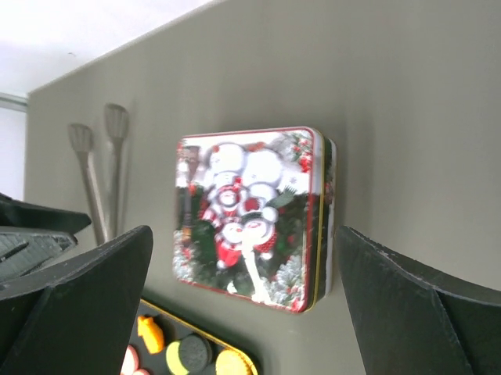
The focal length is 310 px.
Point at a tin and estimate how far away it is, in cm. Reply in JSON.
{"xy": [254, 191], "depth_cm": 29.9}
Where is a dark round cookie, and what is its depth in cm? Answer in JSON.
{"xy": [196, 351], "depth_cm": 38.7}
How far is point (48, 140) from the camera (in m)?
0.683
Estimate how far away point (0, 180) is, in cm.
75.7
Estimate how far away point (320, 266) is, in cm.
28.5
